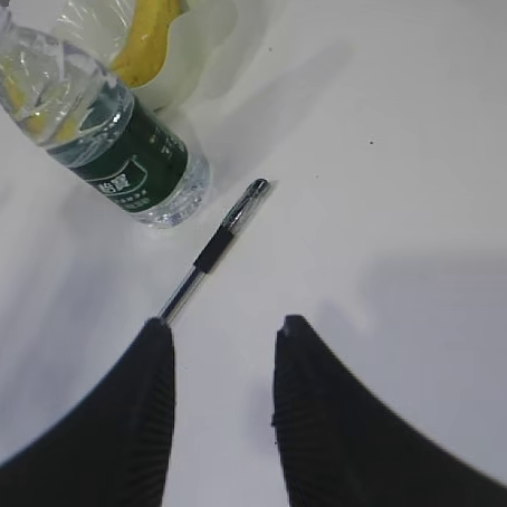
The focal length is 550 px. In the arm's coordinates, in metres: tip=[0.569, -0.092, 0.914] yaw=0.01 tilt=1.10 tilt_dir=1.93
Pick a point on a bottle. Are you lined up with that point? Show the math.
Bottle: pixel (102, 127)
Where the gripper would land if lowered vertically: (413, 438)
Error right in the image ≈ -0.115 m
Error up in the image ≈ 0.163 m
Image right, in the arm's axes = (cos(yaw), sin(yaw)) = (cos(0.01), sin(0.01)) = (1.000, 0.010)
Image up, in the arm's axes = (-sin(yaw), cos(yaw)) = (-0.010, 1.000)
Move = error right * image right + error up * image up = -0.115 * (1.000, 0.010) + 0.163 * (-0.010, 1.000) = (-0.117, 0.162) m
New position = tip + move = (0.569, -0.092) + (-0.117, 0.162) = (0.452, 0.070) m
Length of the move = sqrt((-0.117)^2 + 0.162^2) = 0.200 m
Lined up (within 0.02 m)? 0.200 >= 0.02, so no
